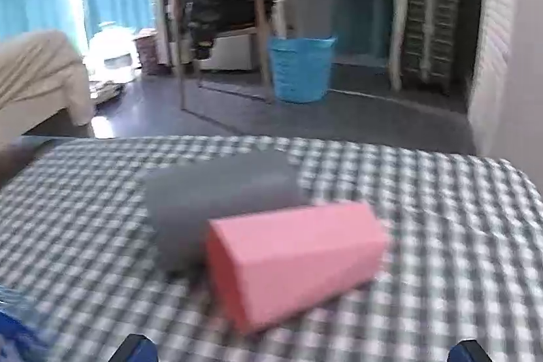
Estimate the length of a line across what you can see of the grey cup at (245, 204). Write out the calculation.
Real size ≈ 10.3 cm
Edges: (150, 226), (304, 192)
Apparent size = √((304 - 150)² + (226 - 192)²) = 158 px
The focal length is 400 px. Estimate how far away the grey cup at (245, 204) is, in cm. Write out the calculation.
Depth = focal length · real size / apparent size = 400 · 10.3 / 158 = 26.1 cm
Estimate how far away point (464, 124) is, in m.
1.826
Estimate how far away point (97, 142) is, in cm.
46.3
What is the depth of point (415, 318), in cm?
24.1
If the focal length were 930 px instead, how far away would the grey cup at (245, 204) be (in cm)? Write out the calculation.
Depth = focal length · real size / apparent size = 930 · 10.3 / 158 = 60.6 cm
